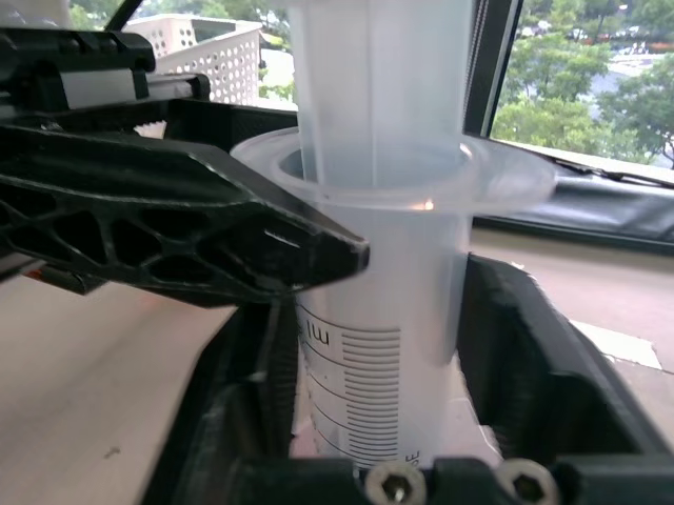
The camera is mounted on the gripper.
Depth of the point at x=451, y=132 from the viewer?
Maybe 7.1 cm.
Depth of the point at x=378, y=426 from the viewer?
Maybe 9.1 cm.
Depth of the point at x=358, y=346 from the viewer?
Maybe 8.0 cm.
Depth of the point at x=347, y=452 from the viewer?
Maybe 9.7 cm.
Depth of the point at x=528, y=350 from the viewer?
Maybe 6.3 cm.
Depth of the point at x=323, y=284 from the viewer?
Maybe 6.7 cm.
